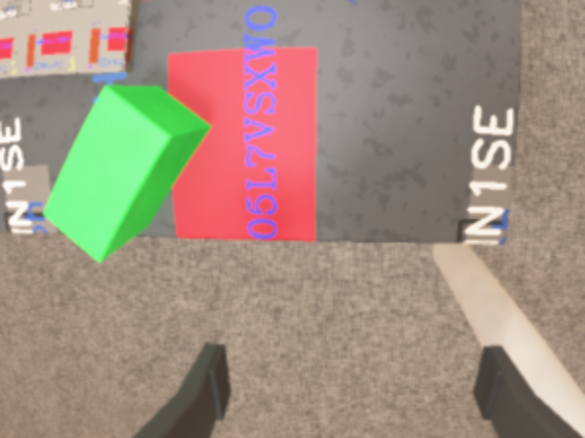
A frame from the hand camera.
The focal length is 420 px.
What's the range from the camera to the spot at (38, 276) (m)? 1.160 m.
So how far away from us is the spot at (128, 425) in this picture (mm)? 1298 mm.
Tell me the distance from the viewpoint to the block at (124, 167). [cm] 19.4 cm.
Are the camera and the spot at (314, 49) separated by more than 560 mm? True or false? False.
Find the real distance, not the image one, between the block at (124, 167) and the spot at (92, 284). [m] 1.095 m.
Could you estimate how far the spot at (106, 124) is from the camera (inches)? 7.5 in.
